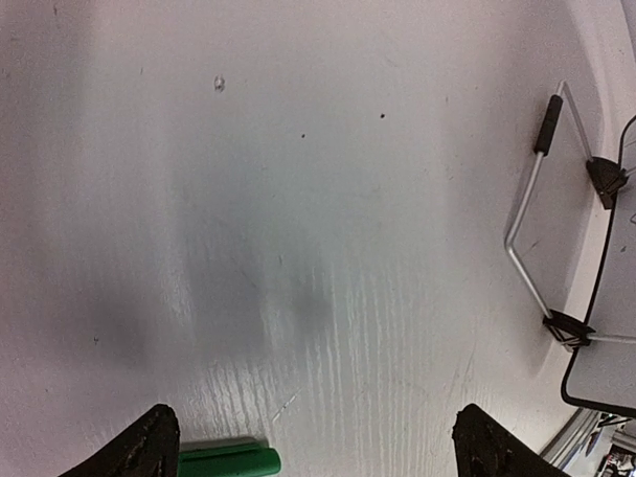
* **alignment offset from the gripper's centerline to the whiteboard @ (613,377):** Right: 20 cm, then down: 7 cm
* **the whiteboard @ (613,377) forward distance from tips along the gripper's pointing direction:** 6 cm
